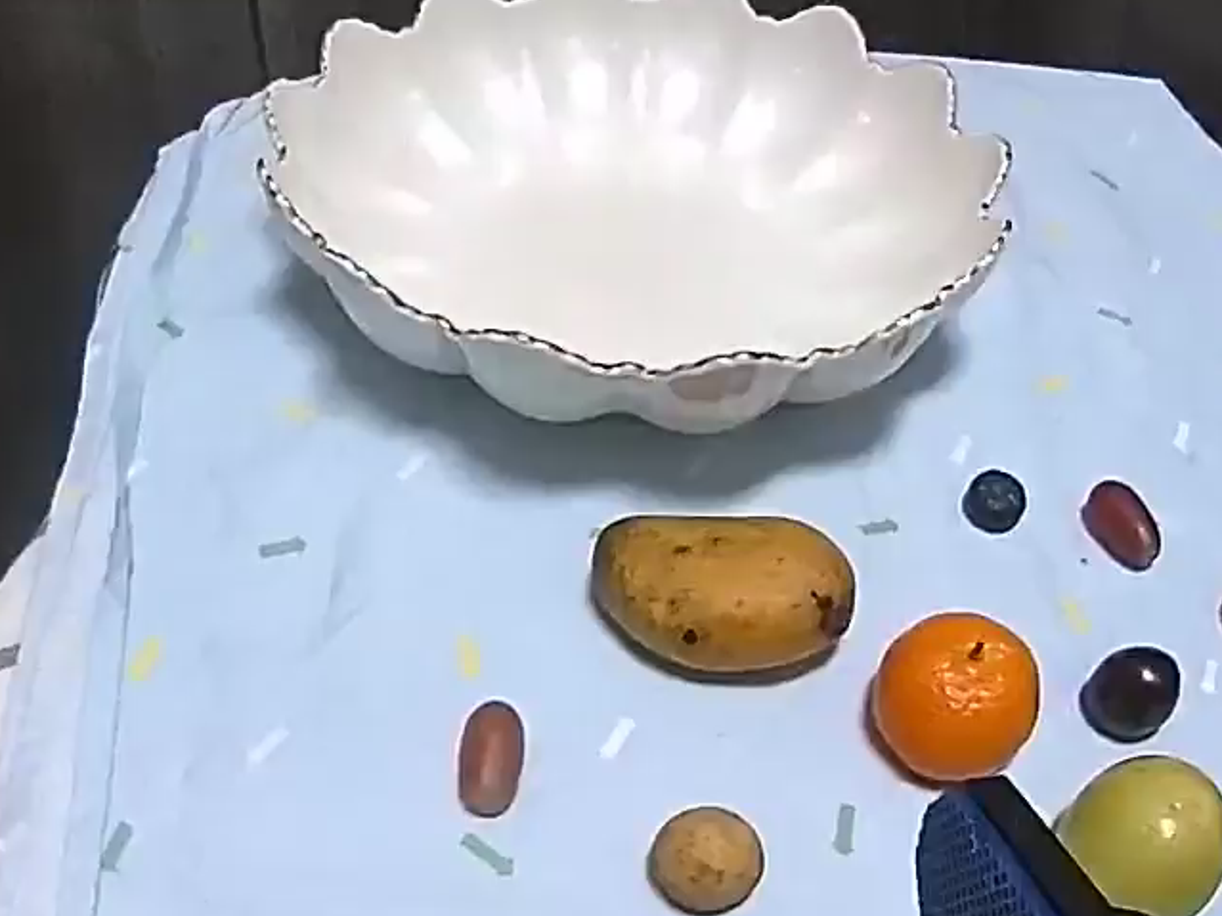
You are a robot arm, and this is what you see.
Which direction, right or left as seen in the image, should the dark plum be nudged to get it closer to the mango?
left
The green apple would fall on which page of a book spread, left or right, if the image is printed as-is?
right
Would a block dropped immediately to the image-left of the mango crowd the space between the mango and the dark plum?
no
